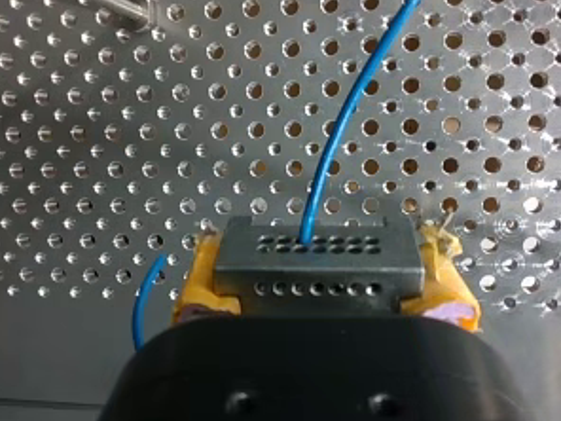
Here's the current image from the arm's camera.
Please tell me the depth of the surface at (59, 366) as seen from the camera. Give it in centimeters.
approximately 34.5 centimeters

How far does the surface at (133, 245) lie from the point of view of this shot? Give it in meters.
approximately 0.324 meters

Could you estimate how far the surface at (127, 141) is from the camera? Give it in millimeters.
approximately 317 millimeters

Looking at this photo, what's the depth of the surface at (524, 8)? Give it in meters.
approximately 0.265 meters

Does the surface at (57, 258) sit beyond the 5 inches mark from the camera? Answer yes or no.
yes

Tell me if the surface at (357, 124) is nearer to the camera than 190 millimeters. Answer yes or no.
no

